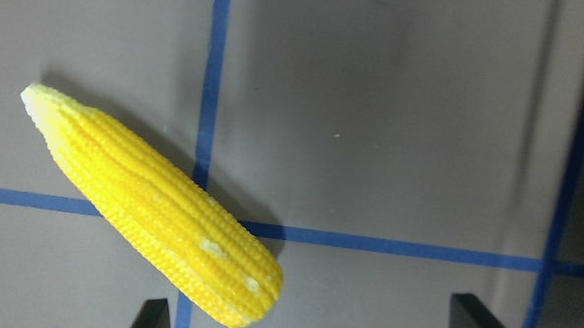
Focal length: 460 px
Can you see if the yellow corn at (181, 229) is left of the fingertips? Yep.
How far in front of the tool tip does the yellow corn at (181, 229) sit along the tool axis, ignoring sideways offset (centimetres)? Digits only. 9.6
